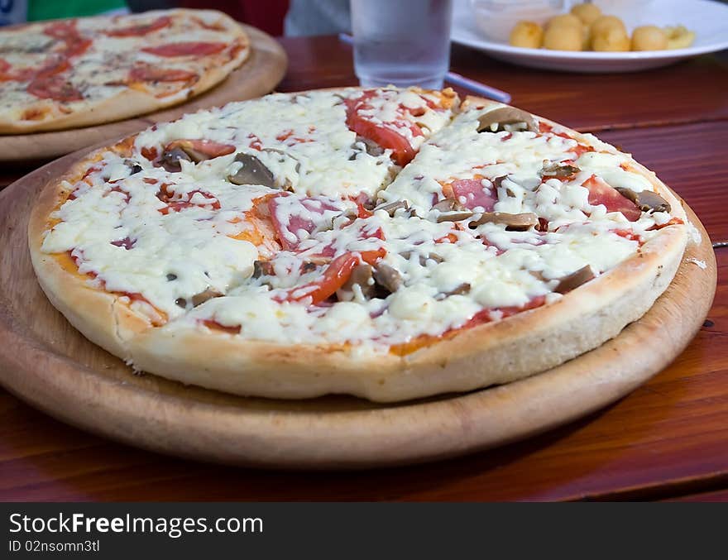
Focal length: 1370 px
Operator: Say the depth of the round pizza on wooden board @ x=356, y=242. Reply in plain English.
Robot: The distance between the lens and the round pizza on wooden board @ x=356, y=242 is 62.1 centimeters.
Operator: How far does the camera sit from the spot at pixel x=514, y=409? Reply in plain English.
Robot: Along the camera's viewing axis, the spot at pixel x=514, y=409 is 53.7 centimeters out.
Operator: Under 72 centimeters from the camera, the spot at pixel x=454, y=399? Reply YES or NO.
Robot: YES
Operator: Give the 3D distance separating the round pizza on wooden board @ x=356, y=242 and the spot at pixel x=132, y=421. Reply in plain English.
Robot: Between the round pizza on wooden board @ x=356, y=242 and the spot at pixel x=132, y=421, the distance is 13.9 centimeters.
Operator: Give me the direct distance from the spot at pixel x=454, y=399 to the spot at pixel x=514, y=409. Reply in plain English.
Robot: Between the spot at pixel x=454, y=399 and the spot at pixel x=514, y=409, the distance is 2.4 centimeters.
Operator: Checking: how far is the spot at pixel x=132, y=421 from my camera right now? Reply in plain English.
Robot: The distance between the lens and the spot at pixel x=132, y=421 is 54.0 centimeters.
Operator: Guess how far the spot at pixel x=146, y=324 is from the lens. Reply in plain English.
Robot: The spot at pixel x=146, y=324 lies at roughly 57.8 centimeters from the camera.
